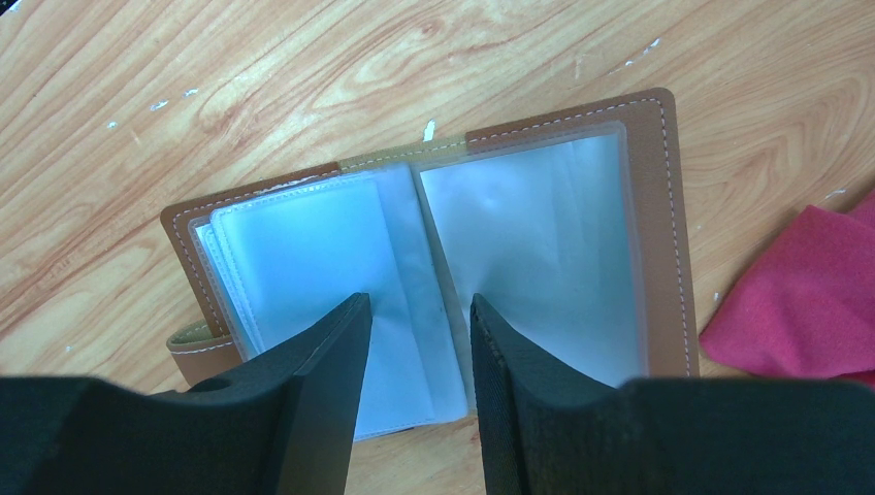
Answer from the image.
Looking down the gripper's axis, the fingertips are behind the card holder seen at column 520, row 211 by 2 centimetres.
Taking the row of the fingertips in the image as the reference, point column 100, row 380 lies below it.
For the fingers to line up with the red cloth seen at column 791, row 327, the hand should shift 12 centimetres right.
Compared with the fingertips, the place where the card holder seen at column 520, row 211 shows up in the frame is higher.
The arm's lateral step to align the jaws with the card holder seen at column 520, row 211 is 3 centimetres right.
